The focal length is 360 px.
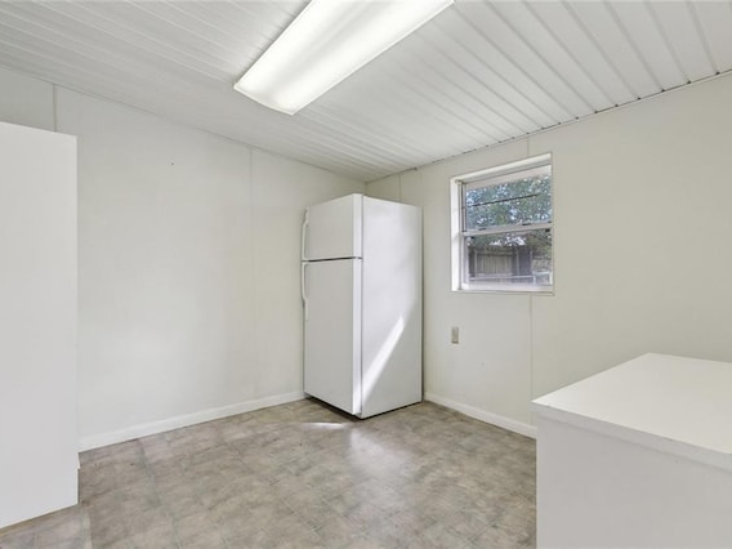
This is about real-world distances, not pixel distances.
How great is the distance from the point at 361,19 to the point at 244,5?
53 cm

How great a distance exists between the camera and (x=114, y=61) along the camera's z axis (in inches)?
82.3

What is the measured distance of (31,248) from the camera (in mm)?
1843

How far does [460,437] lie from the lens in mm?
2776

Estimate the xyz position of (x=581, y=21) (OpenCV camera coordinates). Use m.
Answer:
(0.98, -1.15, 1.65)

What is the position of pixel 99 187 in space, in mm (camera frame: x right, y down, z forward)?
(-1911, -624, 2581)

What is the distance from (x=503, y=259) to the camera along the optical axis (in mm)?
3140

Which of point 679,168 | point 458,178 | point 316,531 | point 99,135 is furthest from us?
point 458,178

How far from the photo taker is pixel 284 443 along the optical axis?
2659mm

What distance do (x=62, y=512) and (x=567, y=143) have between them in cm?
380

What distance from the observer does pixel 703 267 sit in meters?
2.06

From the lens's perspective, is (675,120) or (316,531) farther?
(675,120)

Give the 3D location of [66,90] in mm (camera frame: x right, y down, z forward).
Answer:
(-2027, -1241, 2429)

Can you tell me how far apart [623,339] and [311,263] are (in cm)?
256

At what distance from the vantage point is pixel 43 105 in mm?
2346

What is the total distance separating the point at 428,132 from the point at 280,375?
8.41 ft

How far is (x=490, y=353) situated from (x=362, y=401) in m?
1.15

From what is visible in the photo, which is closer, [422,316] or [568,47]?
[568,47]

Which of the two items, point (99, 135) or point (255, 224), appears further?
point (255, 224)

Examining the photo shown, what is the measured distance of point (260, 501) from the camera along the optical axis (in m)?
1.97

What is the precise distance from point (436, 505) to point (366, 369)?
4.33 ft

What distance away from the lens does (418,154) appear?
3.33 meters

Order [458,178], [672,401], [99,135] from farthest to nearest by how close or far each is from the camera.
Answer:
[458,178] → [99,135] → [672,401]
